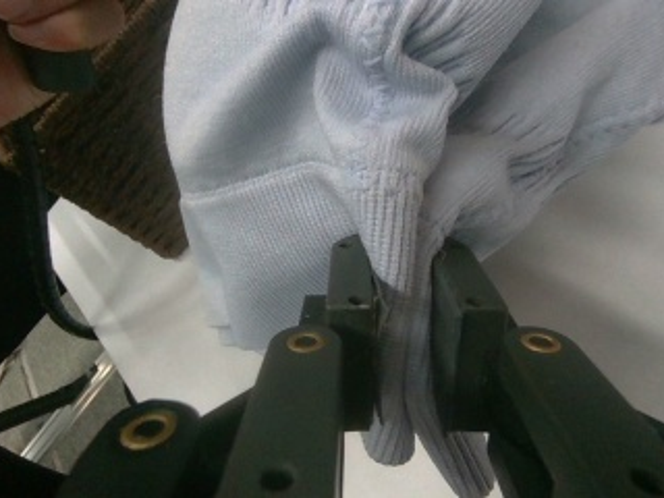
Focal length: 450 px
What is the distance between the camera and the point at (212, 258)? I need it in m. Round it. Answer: 0.13
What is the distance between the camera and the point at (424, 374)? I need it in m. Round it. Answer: 0.09
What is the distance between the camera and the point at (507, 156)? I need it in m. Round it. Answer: 0.10
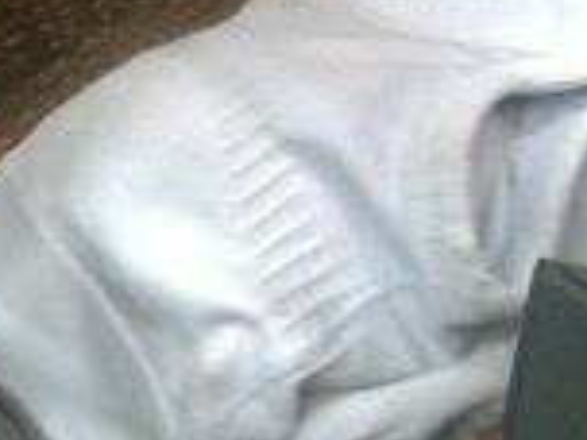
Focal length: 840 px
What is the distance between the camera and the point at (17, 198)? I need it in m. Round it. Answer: 0.23
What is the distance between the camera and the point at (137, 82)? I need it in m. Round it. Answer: 0.23
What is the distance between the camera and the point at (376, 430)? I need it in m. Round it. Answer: 0.18
